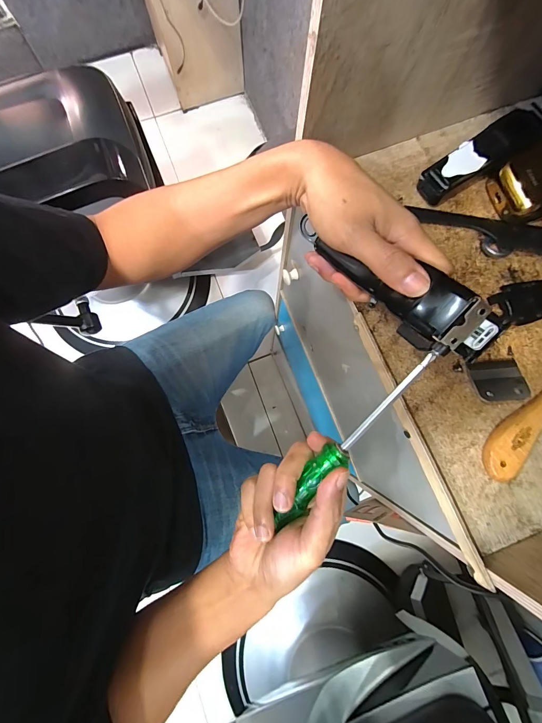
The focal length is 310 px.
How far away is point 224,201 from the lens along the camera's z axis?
283 millimetres

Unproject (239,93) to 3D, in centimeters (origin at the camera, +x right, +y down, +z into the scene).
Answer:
(-14.2, -117.6, 132.8)

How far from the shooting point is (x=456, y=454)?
0.909ft

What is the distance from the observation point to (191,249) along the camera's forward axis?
1.076 feet

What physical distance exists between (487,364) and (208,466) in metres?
0.431

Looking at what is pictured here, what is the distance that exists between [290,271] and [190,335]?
0.245m

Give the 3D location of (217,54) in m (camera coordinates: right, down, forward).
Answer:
(-0.210, -1.193, 1.168)

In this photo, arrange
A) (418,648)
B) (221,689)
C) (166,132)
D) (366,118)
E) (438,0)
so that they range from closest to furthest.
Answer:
(438,0), (366,118), (418,648), (221,689), (166,132)

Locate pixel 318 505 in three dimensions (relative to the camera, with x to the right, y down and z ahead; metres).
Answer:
(0.034, 0.107, 0.240)

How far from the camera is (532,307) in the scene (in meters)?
0.288

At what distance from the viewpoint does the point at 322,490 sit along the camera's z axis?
0.788ft

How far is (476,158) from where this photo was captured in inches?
11.27

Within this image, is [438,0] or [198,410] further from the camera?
[198,410]

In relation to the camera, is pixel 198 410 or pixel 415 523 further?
pixel 198 410

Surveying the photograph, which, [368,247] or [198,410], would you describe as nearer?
[368,247]

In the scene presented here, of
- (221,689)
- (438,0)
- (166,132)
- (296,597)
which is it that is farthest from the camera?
(166,132)

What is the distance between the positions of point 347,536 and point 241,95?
1.817 metres

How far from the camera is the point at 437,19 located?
0.214 meters

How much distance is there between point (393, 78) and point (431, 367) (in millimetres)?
240

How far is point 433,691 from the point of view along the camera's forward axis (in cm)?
56.4

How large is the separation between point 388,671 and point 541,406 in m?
0.646

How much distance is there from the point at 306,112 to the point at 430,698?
2.837 feet

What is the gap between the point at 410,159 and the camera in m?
0.322
